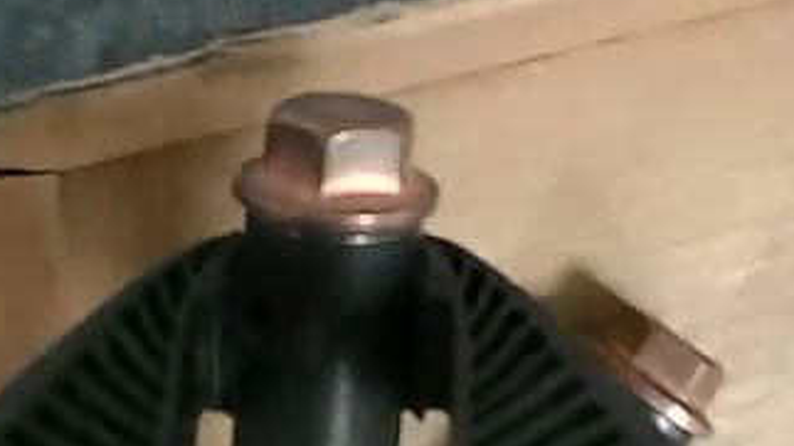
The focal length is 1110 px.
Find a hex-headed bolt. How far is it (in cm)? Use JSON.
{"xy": [336, 168], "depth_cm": 10.9}
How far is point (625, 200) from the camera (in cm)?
17.2
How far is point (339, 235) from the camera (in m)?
0.109
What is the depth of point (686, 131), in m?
0.173
